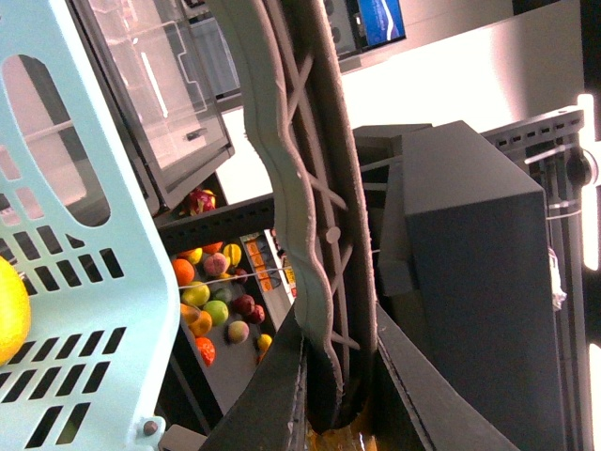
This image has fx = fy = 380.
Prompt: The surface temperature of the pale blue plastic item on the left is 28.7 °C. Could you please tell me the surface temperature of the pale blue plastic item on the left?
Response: Its surface temperature is 28.7 °C.

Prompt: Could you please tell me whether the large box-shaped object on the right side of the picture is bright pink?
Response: No, it is dark grey or black.

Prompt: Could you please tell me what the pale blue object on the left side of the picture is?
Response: A plastic basket

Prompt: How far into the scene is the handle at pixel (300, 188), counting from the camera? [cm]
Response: 6.5

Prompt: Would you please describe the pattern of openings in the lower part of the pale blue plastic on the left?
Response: Rows of slots

